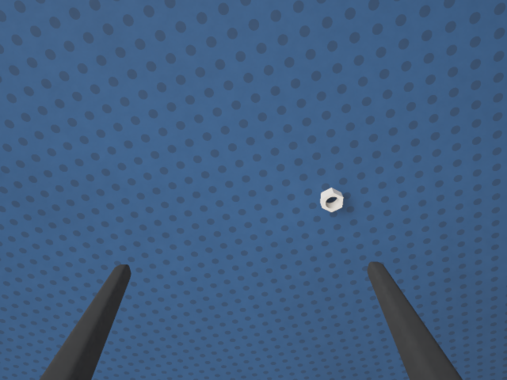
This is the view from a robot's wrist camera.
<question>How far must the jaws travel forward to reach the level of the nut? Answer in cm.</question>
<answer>5.2 centimeters</answer>
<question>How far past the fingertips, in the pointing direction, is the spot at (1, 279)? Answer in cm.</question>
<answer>5.5 centimeters</answer>
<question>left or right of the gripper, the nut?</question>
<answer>right</answer>
